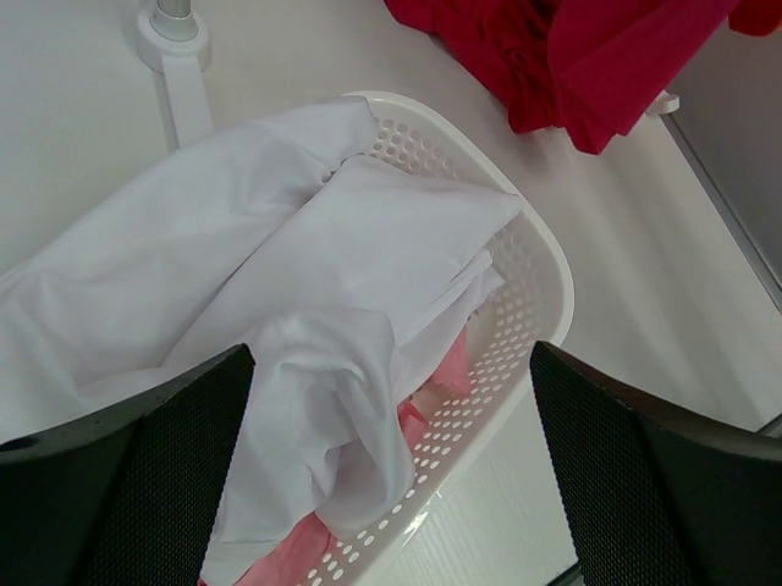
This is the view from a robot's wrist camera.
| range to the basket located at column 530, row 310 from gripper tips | 10 inches |
